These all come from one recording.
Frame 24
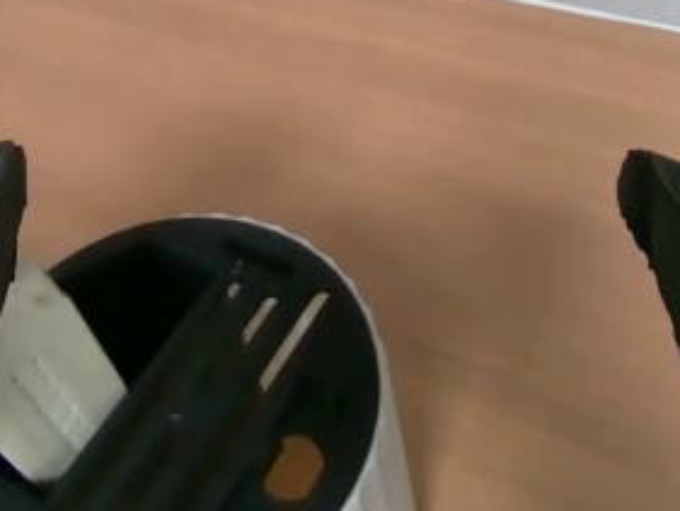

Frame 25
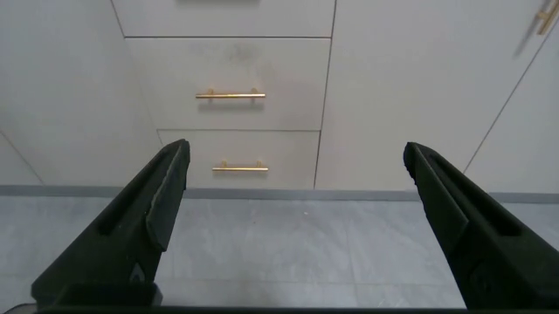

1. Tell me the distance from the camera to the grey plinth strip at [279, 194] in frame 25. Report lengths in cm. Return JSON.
{"answer_cm": 90.7}
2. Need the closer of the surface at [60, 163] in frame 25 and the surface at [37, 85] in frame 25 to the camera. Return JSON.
{"answer": "surface at [37, 85] in frame 25"}
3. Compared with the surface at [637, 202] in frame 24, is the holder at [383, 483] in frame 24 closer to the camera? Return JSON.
{"answer": false}
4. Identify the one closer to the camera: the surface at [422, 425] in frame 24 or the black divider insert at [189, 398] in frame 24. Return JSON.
{"answer": "black divider insert at [189, 398] in frame 24"}
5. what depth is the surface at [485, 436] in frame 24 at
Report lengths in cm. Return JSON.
{"answer_cm": 45.0}
